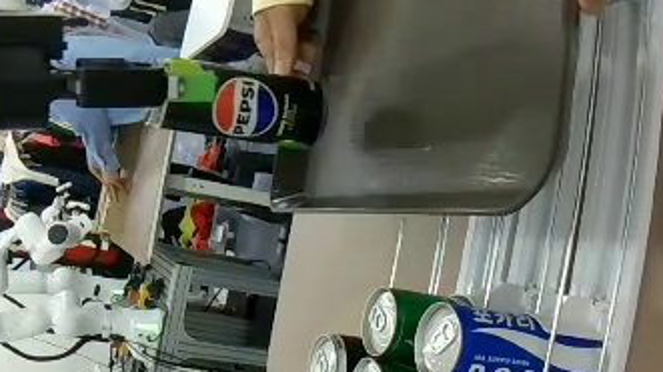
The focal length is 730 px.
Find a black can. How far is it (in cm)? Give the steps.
Pixel: (231, 103)
Endpoints: (238, 137), (248, 72)
Size in pixels = sqrt((248 - 238)^2 + (137 - 72)^2) = 66 px
Real size ≈ 5.1 cm
Depth = focal length * real size / size in pixels = 730 * 5.1 / 66 = 56.4 cm
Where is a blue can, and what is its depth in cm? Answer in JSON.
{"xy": [471, 349], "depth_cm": 43.3}
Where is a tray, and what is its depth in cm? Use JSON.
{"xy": [443, 23], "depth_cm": 48.6}
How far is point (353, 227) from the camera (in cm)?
93.3
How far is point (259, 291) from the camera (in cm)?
280.8
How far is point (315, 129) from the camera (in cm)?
60.3
